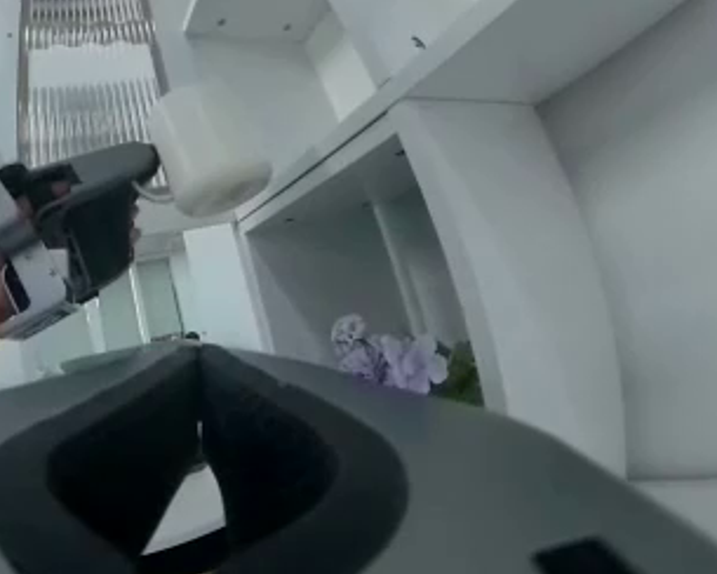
Weighing the surface at column 280, row 19 against the surface at column 382, row 97 for camera distance, the nearer is the surface at column 382, row 97.
The surface at column 182, row 217 and the cup @ column 208, row 151 sit about 0.176 m from each other.
Of the two, the surface at column 114, row 59 and the cup @ column 208, row 151, the one nearest the camera is the cup @ column 208, row 151.
The surface at column 490, row 184 appears at a camera distance of 0.253 m.
Measured from the camera, the farther of the surface at column 135, row 297 and the surface at column 233, row 212 is the surface at column 135, row 297.
The Euclidean distance from the surface at column 280, row 19 to the surface at column 233, row 212 measures 0.348 m.
Along the camera's viewing axis, the surface at column 182, row 217 is 0.374 m out.
The surface at column 490, row 184 and the surface at column 382, row 97 sit about 0.095 m from each other.
